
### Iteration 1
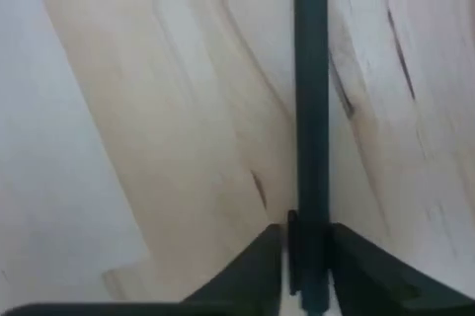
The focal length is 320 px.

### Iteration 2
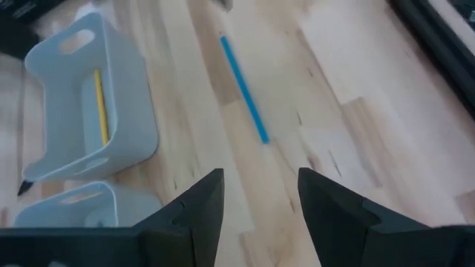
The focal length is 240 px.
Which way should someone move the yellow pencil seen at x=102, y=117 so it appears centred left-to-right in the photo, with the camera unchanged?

right

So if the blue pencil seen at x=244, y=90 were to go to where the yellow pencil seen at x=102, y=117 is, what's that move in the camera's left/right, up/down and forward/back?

left: 209 millimeters, down: 30 millimeters and forward: 55 millimeters

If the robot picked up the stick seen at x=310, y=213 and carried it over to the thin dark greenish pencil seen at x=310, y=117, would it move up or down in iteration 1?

up

